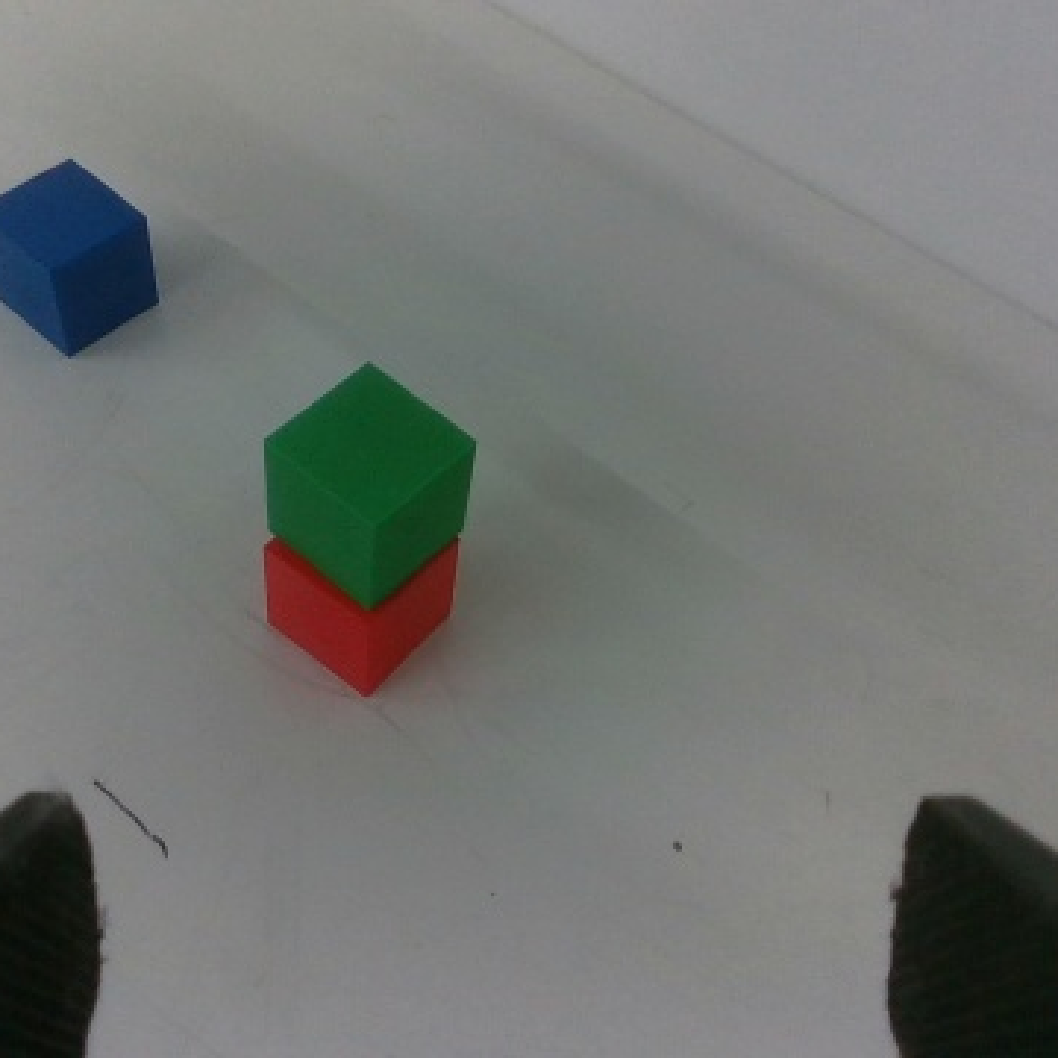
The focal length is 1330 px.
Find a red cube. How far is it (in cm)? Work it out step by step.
Position in the image: (357, 642)
Opposite edges: (267, 616), (444, 619)
Size in the image = sqrt((444 - 267)^2 + (619 - 616)^2) = 177 px
True size ≈ 6.6 cm
Distance from the camera = focal length * true size / size in the image = 1330 * 6.6 / 177 = 49.6 cm
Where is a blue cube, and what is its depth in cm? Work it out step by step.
Position in the image: (63, 233)
Opposite edges: (32, 181), (110, 330)
Size in the image = sqrt((110 - 32)^2 + (330 - 181)^2) = 168 px
True size ≈ 6.8 cm
Distance from the camera = focal length * true size / size in the image = 1330 * 6.8 / 168 = 53.8 cm
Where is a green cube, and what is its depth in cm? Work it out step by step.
Position in the image: (368, 456)
Opposite edges: (303, 557), (429, 406)
Size in the image = sqrt((429 - 303)^2 + (557 - 406)^2) = 197 px
True size ≈ 6.9 cm
Distance from the camera = focal length * true size / size in the image = 1330 * 6.9 / 197 = 46.6 cm
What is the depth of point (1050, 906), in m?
0.09
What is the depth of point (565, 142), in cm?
66.9
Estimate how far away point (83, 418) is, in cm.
55.8
